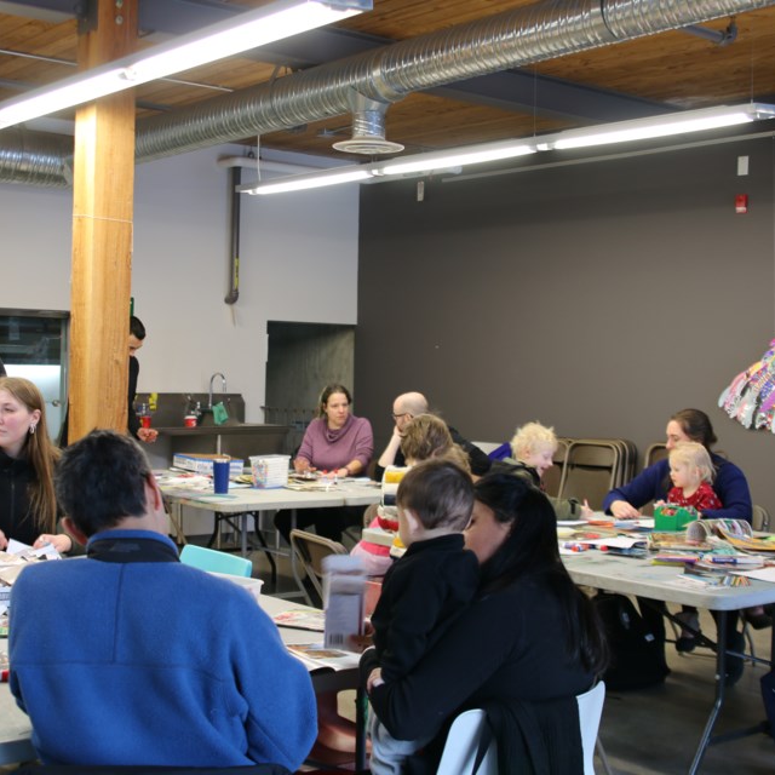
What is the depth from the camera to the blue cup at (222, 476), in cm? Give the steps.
Opposite edges: (222, 459), (220, 494)
Real size parallel to the image plane ≈ 19.7 cm
Size in the image = √((222 − 220)² + (494 − 459)²) = 35 px
Focal length ≈ 1150 px
Depth = focal length × real size / size in the image = 1150 × 19.7 / 35 = 647.3 cm
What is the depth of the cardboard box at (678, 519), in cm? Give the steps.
Opposite edges: (653, 517), (698, 517)
Real size parallel to the image plane ≈ 20.9 cm
Size in the image = 698 − 653 = 45 px
Depth = focal length × real size / size in the image = 1150 × 20.9 / 45 = 534.1 cm
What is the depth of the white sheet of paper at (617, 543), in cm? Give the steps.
Opposite edges: (580, 542), (645, 542)
Real size parallel to the image plane ≈ 27.6 cm
Size in the image = 645 − 580 = 65 px
Depth = focal length × real size / size in the image = 1150 × 27.6 / 65 = 488.3 cm
